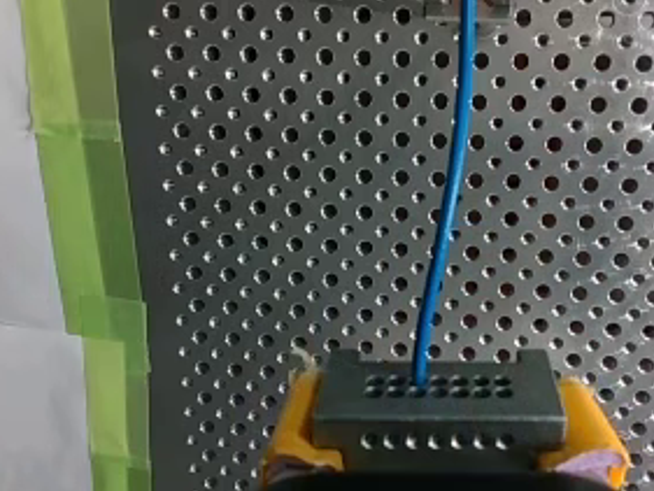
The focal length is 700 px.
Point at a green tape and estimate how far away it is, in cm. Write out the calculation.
Pixel: (82, 231)
Edge pixels: (58, 280), (137, 271)
Apparent size = √((137 - 58)² + (280 - 271)²) = 80 px
True size ≈ 4.9 cm
Distance from the camera = focal length × true size / apparent size = 700 × 4.9 / 80 = 42.9 cm
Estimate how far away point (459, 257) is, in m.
0.39
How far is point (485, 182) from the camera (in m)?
0.37
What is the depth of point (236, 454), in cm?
44.2
